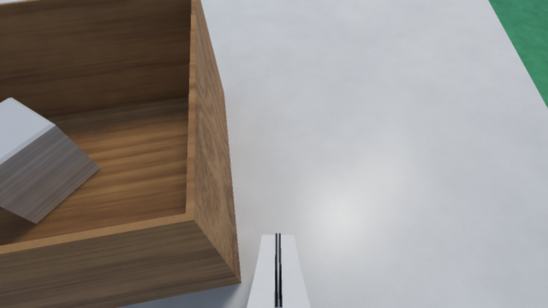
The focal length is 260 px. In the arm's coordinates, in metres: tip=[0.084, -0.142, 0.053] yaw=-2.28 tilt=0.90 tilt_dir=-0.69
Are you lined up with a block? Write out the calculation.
Block: at (37, 162)
Going straight down, the gripper lands at: (279, 261)
Error right in the image: about -0.128 m
Error up in the image: about 0.043 m
Image right, in the arm's axes = (cos(yaw), sin(yaw)) = (cos(-2.28), sin(-2.28)) = (-0.651, -0.759)
Image up, in the arm's axes = (-sin(yaw), cos(yaw)) = (0.759, -0.651)
Move = error right * image right + error up * image up = -0.128 * (-0.651, -0.759) + 0.043 * (0.759, -0.651) = (0.116, 0.069) m
Target = tip + move = (0.084, -0.142) + (0.116, 0.069) = (0.200, -0.073) m
Distance to move = sqrt(0.116^2 + 0.069^2) = 0.135 m
Lined up (within 0.02 m)? 0.135 >= 0.02, so no
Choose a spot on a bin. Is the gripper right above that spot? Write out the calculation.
Bin: at (136, 147)
Going straight down, the gripper lands at: (279, 261)
Error right in the image: about -0.100 m
Error up in the image: about 0.077 m
Image right, in the arm's axes = (cos(yaw), sin(yaw)) = (cos(-2.28), sin(-2.28)) = (-0.651, -0.759)
Image up, in the arm's axes = (-sin(yaw), cos(yaw)) = (0.759, -0.651)
Move = error right * image right + error up * image up = -0.100 * (-0.651, -0.759) + 0.077 * (0.759, -0.651) = (0.124, 0.026) m
Target = tip + move = (0.084, -0.142) + (0.124, 0.026) = (0.208, -0.116) m
Distance to move = sqrt(0.124^2 + 0.026^2) = 0.127 m
Lined up (within 0.02 m)? 0.127 >= 0.02, so no
